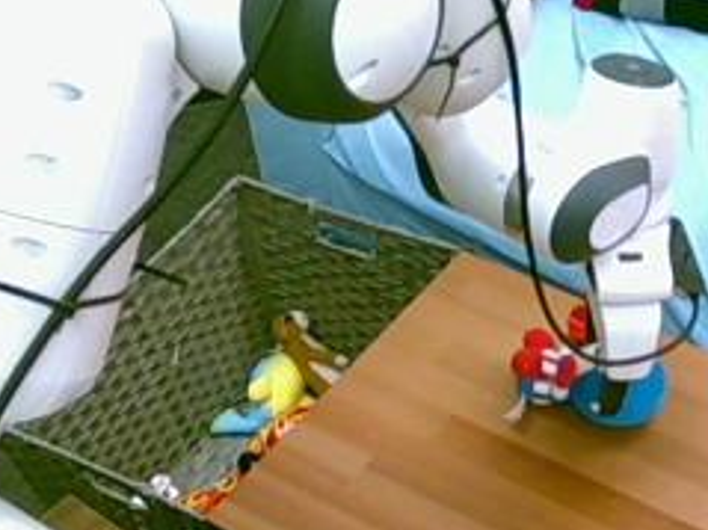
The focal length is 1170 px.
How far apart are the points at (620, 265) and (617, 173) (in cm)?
11.3
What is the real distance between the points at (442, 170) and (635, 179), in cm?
14.9
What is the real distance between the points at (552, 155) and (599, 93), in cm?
6.2
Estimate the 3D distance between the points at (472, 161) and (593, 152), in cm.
9.5
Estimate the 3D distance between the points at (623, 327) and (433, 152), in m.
0.22
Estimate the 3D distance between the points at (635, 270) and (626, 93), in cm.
15.3
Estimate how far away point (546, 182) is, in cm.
87.2
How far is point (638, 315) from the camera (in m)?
0.98
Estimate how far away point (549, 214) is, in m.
0.87
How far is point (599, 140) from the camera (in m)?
0.88
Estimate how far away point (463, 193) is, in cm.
91.5
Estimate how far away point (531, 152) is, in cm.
88.4
